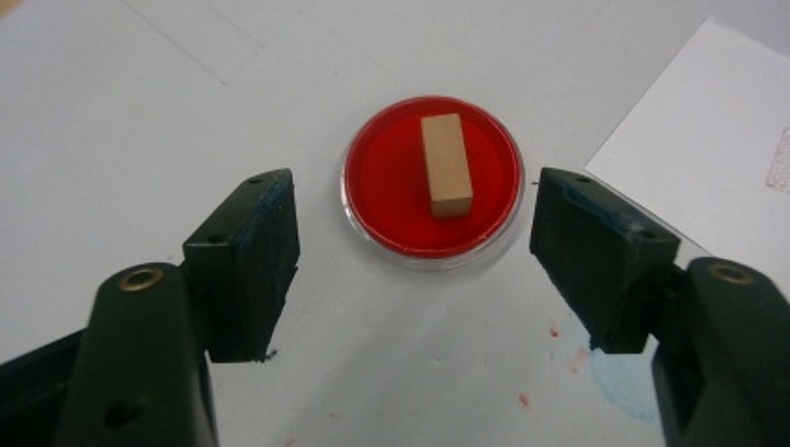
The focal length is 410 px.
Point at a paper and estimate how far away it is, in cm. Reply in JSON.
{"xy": [692, 157], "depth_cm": 18.1}
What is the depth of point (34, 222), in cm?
19.8
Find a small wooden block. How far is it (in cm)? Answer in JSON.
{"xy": [442, 146], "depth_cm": 15.3}
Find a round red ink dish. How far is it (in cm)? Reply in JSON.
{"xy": [429, 243], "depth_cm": 16.6}
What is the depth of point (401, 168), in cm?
17.8
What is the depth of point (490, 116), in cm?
18.1
